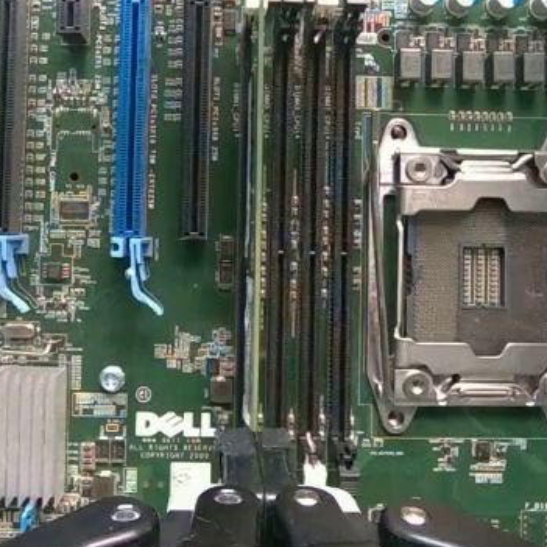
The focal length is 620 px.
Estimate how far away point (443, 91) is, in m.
0.206
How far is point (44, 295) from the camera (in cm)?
20.1
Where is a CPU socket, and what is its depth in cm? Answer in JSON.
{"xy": [480, 293], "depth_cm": 20.2}
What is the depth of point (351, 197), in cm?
20.2
